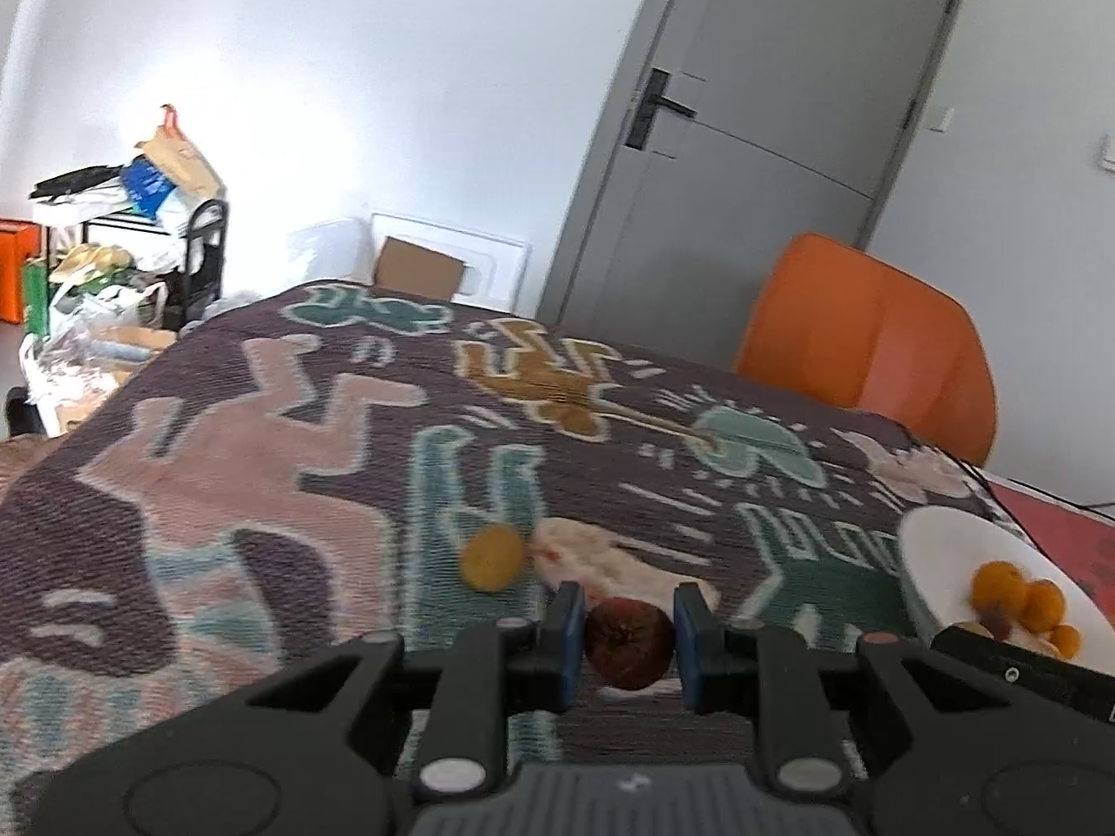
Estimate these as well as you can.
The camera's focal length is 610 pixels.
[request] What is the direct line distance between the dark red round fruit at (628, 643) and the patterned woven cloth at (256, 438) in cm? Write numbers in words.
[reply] twenty-four centimetres
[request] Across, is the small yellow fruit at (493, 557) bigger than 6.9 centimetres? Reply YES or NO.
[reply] NO
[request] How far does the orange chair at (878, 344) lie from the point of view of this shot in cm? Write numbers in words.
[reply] eighty-eight centimetres
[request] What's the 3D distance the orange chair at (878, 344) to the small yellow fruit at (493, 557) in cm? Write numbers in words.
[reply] eighty centimetres
